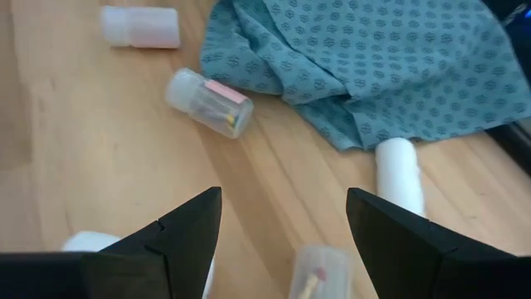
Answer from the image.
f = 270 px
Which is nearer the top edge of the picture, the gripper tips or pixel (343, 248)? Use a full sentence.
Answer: The gripper tips are nearer the top of the picture than pixel (343, 248).
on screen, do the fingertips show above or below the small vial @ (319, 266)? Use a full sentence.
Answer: In the frame, the fingertips are above the small vial @ (319, 266).
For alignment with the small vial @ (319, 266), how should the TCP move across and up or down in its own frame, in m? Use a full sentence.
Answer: The sideways and vertical offset from the gripper's axis to the small vial @ (319, 266) is 0.022 m right and 0.062 m down.
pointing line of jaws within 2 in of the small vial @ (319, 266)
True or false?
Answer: false
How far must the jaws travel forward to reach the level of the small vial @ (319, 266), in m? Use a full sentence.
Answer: In the pointing direction, the distance still to close between the jaws and the small vial @ (319, 266) is 0.027 m.
